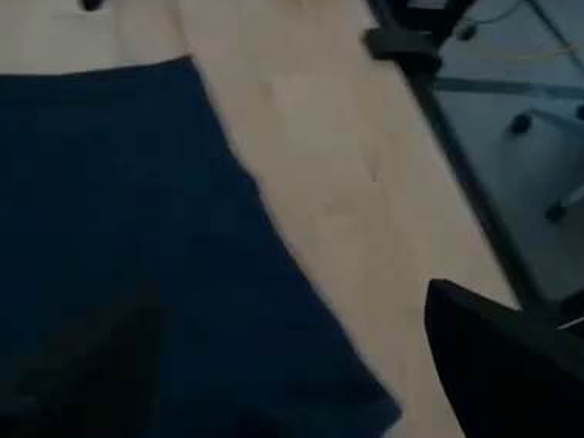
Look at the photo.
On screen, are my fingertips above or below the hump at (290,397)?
above

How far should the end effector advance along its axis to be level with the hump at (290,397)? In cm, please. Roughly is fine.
7cm

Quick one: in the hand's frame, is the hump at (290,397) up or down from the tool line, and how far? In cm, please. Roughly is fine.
down by 8cm

